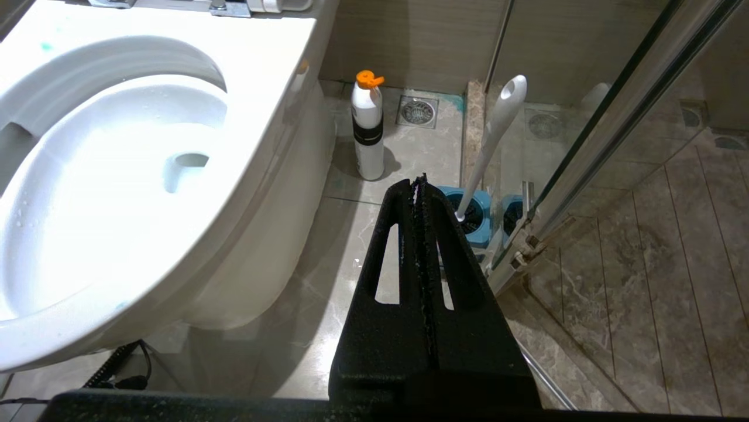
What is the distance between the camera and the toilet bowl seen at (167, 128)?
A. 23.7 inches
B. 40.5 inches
A
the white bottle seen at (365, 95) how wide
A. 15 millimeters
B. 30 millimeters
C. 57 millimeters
C
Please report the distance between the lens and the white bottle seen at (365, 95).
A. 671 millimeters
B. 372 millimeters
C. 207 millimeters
A
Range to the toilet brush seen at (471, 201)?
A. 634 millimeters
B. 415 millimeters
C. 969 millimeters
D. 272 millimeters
A
